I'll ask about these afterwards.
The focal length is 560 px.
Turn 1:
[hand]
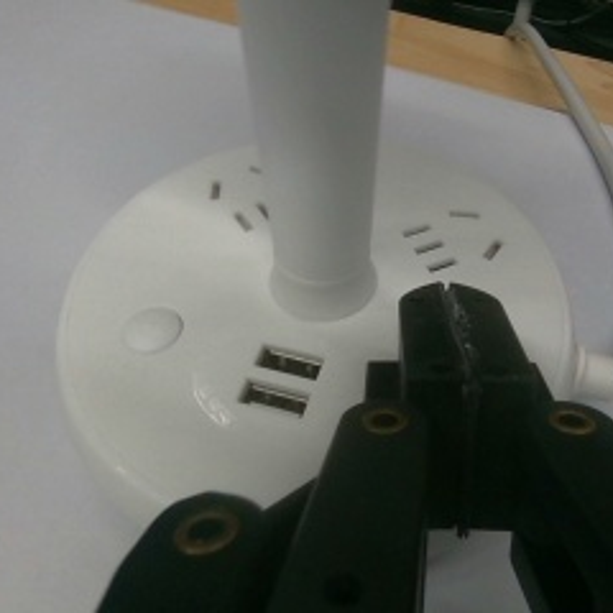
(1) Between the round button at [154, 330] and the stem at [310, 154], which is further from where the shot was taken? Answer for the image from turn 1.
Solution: I'd go with the round button.
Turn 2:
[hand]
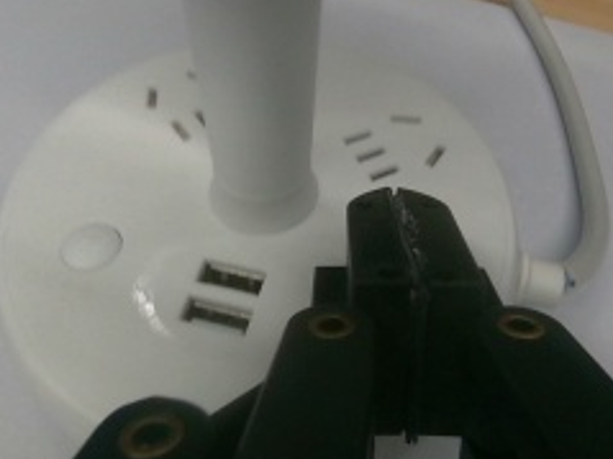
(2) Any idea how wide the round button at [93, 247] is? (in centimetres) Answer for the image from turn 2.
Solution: About 1.1 cm across.
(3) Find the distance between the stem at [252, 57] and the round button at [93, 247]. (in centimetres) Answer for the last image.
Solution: That's roughly 5.7 cm.
